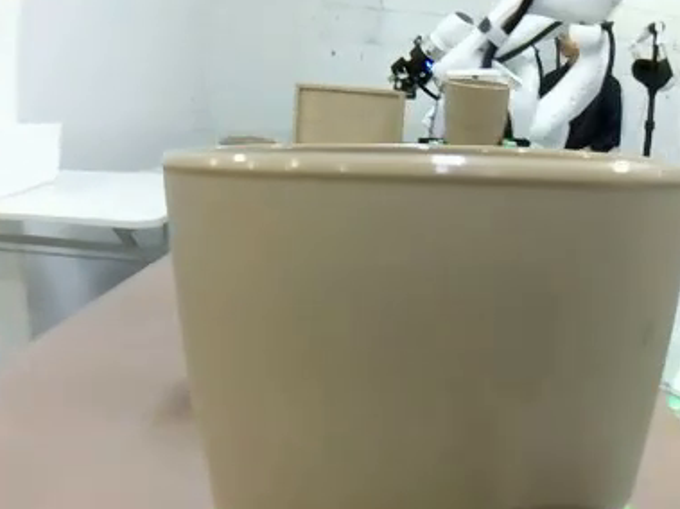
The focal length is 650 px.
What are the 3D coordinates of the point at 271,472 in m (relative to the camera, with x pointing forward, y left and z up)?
(0.075, 0.008, -0.026)

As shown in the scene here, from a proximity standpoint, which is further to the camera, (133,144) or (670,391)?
(133,144)

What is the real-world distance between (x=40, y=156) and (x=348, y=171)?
1.641 meters

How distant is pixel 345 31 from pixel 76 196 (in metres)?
2.374

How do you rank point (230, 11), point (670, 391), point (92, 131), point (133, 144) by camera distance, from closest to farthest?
point (670, 391) → point (92, 131) → point (133, 144) → point (230, 11)

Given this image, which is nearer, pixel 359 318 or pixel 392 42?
pixel 359 318

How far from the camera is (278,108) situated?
3507 millimetres

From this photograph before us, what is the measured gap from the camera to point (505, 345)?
6.3 cm

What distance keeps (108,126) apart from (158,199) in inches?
49.05

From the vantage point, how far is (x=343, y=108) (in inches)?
93.23

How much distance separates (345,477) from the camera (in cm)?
7.0

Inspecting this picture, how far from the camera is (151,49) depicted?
272.2 centimetres

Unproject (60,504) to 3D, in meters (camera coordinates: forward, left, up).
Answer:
(0.344, 0.168, -0.146)

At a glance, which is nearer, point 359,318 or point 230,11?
point 359,318

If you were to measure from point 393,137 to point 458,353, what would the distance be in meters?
2.332

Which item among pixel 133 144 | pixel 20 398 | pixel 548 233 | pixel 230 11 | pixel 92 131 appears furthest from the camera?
pixel 230 11

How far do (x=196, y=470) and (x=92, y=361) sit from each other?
20.0cm

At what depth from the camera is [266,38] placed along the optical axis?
11.203ft

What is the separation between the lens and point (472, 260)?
61 millimetres

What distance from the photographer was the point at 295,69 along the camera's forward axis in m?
3.454

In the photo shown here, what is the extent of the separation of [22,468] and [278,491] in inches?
14.67

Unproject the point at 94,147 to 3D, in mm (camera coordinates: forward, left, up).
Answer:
(2337, 929, 414)

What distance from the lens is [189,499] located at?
0.365 metres
